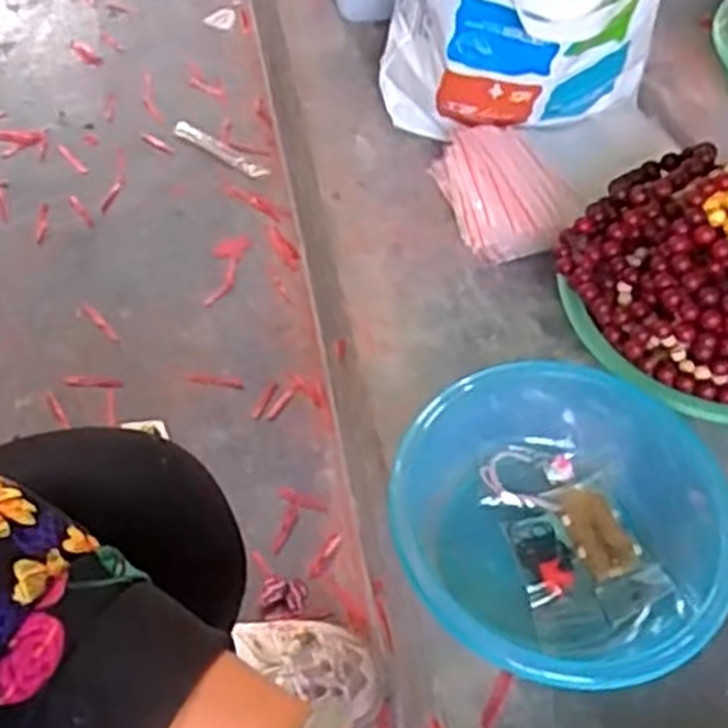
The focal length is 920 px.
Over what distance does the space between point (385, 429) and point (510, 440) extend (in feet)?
0.329

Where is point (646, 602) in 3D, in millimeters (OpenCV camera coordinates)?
(194, 164, 668)

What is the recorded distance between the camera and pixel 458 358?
79.1cm

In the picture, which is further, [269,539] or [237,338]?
[237,338]

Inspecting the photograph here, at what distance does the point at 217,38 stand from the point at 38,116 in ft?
0.934

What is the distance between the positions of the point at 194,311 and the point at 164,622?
0.745 meters

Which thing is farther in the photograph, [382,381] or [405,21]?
[405,21]

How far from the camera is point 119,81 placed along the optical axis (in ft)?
4.042

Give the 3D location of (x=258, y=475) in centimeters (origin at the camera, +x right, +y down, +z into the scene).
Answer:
(-10.8, 11.0, 92.3)

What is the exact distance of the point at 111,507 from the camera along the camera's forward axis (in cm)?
39.6

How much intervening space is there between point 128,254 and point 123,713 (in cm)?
84.8

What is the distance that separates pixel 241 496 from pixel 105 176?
48.1cm

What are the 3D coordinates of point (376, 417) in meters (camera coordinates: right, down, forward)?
(0.008, 0.043, 0.772)

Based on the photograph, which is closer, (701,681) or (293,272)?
(701,681)

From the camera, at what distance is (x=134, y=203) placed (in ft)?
3.660

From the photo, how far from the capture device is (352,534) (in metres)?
0.890

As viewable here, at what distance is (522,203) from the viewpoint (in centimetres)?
81.1

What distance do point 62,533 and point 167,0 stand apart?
120.6 cm

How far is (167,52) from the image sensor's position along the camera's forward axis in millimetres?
1266

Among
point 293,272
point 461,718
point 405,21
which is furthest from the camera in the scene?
point 293,272

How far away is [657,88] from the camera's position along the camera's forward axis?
0.968 meters

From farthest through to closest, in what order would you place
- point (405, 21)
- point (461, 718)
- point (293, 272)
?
point (293, 272) > point (405, 21) > point (461, 718)

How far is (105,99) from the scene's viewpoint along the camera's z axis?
121.2cm
